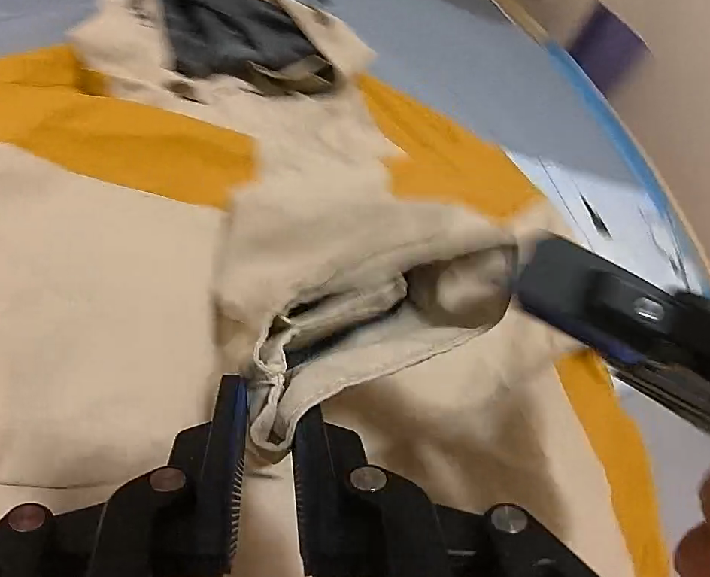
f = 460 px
Does the camera see the beige jacket at pixel (31,300) from a shorter distance than the yellow cloth at pixel (46,113)? (Y/N) Answer: Y.
Depth of point (99,37) from the viewer in cm? Just the number. Answer: 25.3
How much is the distance from the beige jacket at pixel (31,300) to the yellow cloth at pixel (46,113) in cm? Just the number. Answer: 11.7
Point (317,492) is how far from the camera in cm? Just the number. Answer: 8.0
How much distance separates the camera from point (324,84) in cm? Just the number. Answer: 35.8
Nearer to camera: point (368,553), or point (46,99)? Answer: point (368,553)
Need depth of point (122,9) from the camera. Use cm. Just the number. Answer: 27.7
What's the spatial distance between point (99,37) and point (368,553) in cm? Just the number. Answer: 33.9
